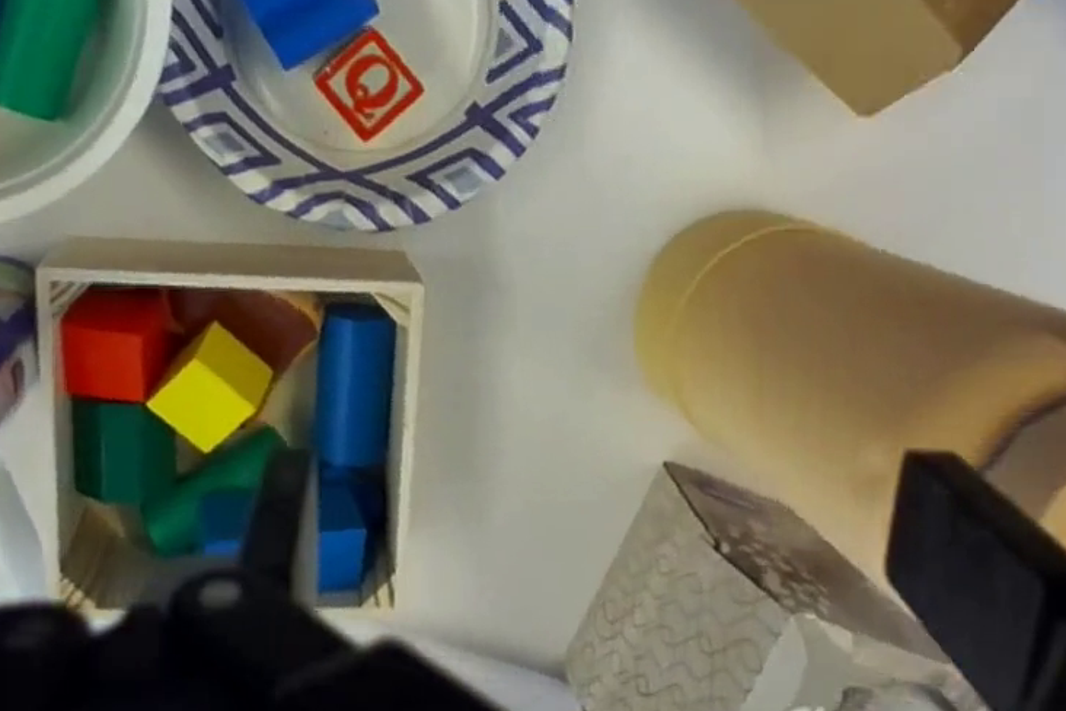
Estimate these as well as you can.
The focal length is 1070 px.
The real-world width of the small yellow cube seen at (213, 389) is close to 0.034m.
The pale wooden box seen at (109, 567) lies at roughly 0.410m from the camera.
